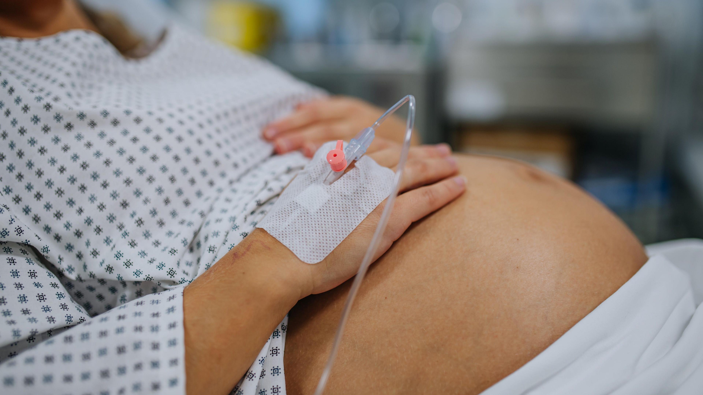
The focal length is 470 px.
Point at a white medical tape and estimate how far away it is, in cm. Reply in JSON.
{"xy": [325, 206], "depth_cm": 28.6}
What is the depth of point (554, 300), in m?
0.287
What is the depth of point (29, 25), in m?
0.359
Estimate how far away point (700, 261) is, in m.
0.381
